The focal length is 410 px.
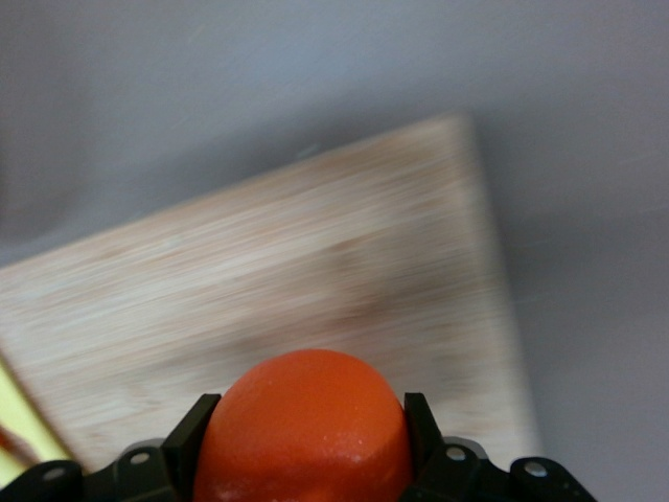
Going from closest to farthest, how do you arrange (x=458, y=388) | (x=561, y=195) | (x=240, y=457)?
(x=240, y=457), (x=561, y=195), (x=458, y=388)

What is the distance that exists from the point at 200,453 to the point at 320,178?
10.5 centimetres

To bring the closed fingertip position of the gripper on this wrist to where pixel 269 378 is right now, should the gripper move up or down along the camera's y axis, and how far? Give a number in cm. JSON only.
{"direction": "up", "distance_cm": 2.3}

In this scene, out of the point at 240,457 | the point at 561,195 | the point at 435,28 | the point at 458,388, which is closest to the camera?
the point at 240,457

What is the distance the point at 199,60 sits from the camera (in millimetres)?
159

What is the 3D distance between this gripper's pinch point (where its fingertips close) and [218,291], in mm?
65

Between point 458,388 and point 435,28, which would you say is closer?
point 435,28

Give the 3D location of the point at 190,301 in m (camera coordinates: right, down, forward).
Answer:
(-0.066, 0.021, 0.182)

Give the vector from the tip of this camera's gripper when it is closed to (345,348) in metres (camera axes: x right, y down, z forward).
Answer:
(0.014, -0.019, 0.024)

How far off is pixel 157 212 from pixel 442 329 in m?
0.139

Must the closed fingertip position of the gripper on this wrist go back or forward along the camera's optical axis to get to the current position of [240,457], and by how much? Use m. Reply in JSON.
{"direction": "back", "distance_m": 0.054}

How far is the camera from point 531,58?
15.5 centimetres

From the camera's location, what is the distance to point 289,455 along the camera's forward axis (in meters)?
0.109

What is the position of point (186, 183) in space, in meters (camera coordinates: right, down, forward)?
(-0.066, -0.031, 0.177)

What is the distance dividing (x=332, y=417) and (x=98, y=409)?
15.4cm

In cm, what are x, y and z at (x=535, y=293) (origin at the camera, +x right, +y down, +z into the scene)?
(9.3, 1.8, 19.0)

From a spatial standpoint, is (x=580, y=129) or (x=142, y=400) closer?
(x=580, y=129)

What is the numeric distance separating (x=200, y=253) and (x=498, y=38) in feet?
0.482

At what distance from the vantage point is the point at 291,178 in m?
0.162

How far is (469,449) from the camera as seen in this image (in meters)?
0.111

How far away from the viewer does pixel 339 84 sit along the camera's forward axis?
0.161 meters

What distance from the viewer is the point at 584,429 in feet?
0.716

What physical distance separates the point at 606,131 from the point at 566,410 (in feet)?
0.469

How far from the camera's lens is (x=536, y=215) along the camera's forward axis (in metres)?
0.177

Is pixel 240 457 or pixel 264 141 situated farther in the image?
pixel 264 141

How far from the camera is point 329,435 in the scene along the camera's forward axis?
113 mm
